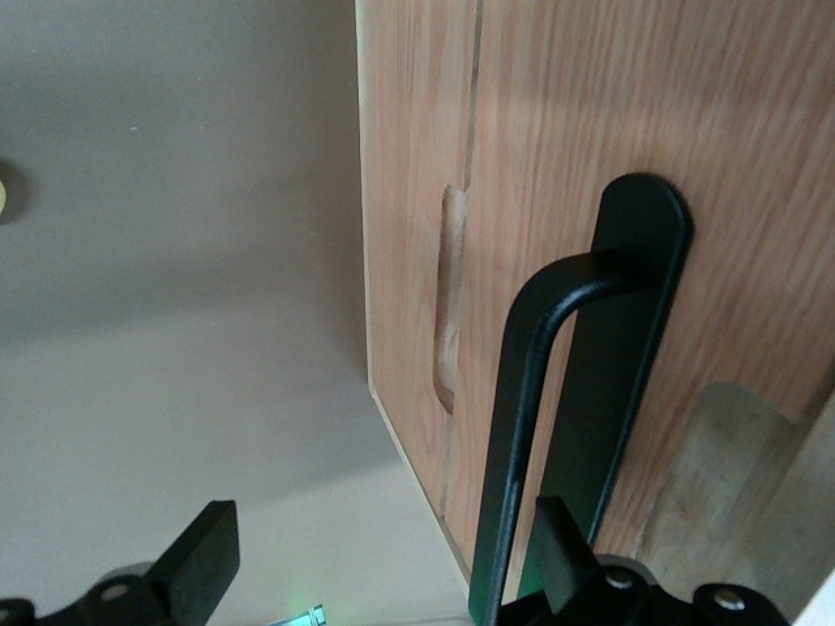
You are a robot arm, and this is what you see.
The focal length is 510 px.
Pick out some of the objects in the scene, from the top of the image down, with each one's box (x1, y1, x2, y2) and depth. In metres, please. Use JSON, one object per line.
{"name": "wooden cabinet", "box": [357, 0, 835, 613], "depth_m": 0.186}
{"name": "black door handle", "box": [470, 173, 693, 626], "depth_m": 0.125}

